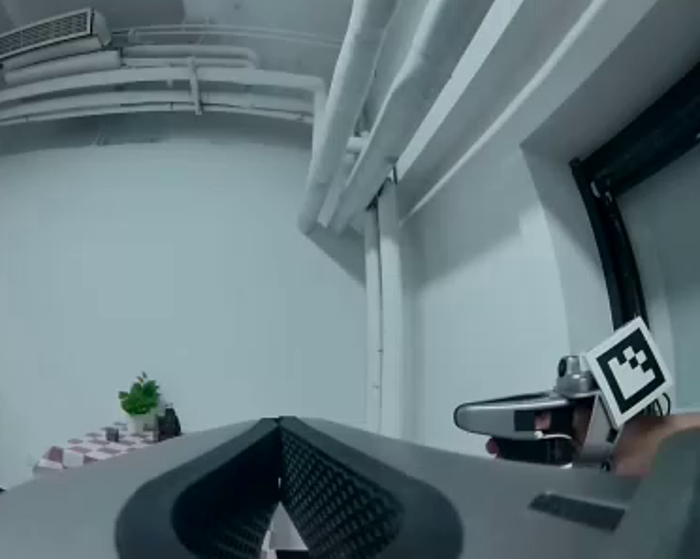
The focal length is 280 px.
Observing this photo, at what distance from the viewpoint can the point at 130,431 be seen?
3.208 feet

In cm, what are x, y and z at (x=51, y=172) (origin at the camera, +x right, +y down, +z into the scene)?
(-214.2, -84.6, 130.1)

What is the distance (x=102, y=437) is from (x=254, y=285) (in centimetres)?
110.4

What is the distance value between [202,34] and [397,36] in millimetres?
1226

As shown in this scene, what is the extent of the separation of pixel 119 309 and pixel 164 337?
335mm

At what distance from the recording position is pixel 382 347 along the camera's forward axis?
128.4 cm

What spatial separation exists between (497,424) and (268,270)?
59.67 inches

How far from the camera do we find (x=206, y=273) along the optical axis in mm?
1490

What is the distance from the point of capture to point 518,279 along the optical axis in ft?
2.877

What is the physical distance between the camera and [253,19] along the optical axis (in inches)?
54.00

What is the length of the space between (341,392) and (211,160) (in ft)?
5.639

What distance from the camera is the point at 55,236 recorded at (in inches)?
47.98

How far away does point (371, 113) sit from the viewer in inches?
69.37

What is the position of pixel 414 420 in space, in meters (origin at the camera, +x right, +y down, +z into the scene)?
(0.344, 0.692, 1.359)

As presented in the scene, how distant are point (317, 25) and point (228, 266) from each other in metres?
1.667

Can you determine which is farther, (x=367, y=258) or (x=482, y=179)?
(x=367, y=258)

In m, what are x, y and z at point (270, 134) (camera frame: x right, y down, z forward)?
(-0.547, -1.080, 1.909)

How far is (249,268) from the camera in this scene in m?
1.582

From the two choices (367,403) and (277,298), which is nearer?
(367,403)

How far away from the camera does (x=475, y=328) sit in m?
1.066

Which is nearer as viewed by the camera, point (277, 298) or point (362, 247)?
point (277, 298)
